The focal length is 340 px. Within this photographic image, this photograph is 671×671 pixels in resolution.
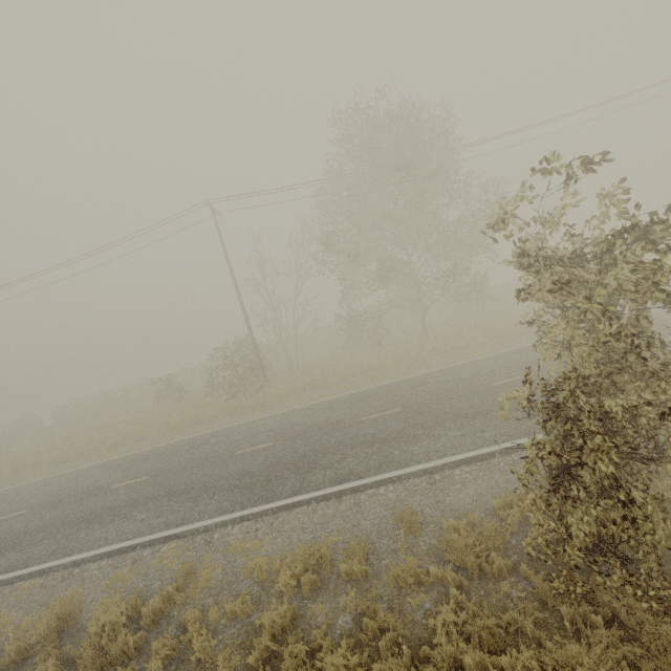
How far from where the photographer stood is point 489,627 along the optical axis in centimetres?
475

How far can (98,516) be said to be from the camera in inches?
436

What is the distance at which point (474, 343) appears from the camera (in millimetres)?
18172

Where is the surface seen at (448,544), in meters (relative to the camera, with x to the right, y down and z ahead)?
(2.06, 3.83, 6.14)

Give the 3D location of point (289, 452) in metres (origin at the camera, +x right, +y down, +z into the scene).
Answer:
(-1.58, 4.05, 11.62)

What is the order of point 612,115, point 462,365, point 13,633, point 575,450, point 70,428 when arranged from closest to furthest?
point 575,450 → point 13,633 → point 462,365 → point 70,428 → point 612,115

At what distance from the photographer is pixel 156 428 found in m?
20.1

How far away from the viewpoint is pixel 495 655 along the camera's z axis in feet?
14.4

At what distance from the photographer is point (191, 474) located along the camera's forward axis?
1210cm

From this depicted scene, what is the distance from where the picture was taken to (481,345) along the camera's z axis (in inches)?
707

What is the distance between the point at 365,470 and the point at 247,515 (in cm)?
340

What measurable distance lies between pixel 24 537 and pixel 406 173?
21346mm

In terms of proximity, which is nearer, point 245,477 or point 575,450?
point 575,450

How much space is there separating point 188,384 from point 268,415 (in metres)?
15.7

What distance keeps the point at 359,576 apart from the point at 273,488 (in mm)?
4304

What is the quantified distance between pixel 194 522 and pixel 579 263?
11.0 metres

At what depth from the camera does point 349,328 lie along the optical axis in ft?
82.8

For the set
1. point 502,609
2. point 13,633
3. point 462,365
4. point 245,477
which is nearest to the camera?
point 502,609

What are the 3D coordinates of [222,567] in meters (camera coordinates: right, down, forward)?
(-2.56, 5.28, 7.63)

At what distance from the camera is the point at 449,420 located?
1068 cm

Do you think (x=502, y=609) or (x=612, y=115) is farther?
(x=612, y=115)

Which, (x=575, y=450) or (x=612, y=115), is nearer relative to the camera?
(x=575, y=450)

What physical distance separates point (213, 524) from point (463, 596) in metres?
6.67
